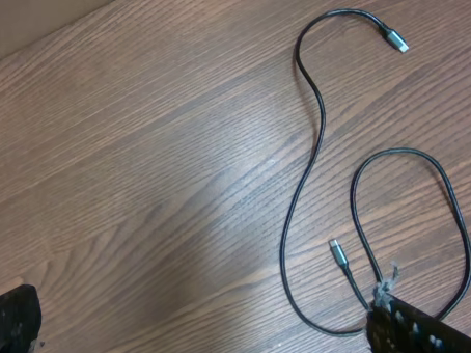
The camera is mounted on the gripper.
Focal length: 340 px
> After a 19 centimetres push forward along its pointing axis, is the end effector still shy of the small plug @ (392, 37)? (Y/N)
Y
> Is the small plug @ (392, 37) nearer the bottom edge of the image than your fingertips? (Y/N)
N.
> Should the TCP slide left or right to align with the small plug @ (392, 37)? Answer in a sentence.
In this image, the small plug @ (392, 37) sits on the gripper's right.
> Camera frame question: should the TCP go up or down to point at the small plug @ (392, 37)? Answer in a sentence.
In the camera picture, the vertical way to aim at the small plug @ (392, 37) is up.
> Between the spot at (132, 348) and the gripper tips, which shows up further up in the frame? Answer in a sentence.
In the frame, the gripper tips appear further up.
